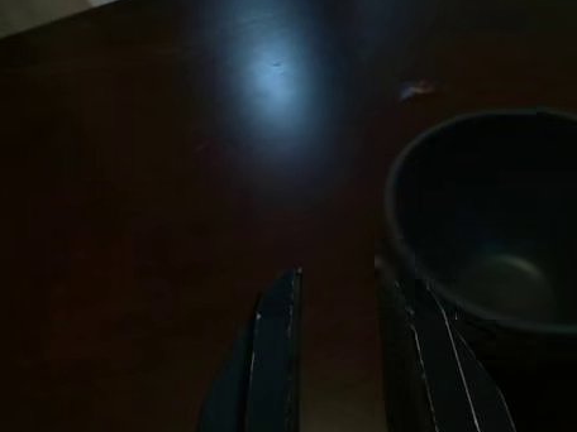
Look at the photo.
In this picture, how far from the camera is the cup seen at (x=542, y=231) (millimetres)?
220 millimetres.
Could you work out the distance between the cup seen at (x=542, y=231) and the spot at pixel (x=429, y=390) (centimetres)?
17.5 centimetres.
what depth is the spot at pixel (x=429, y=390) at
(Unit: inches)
2.8 inches.
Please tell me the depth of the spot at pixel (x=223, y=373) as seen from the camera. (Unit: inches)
3.3 inches.
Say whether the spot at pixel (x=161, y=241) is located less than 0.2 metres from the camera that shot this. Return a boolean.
False
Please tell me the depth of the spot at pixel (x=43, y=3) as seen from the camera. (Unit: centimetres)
91.1 centimetres.
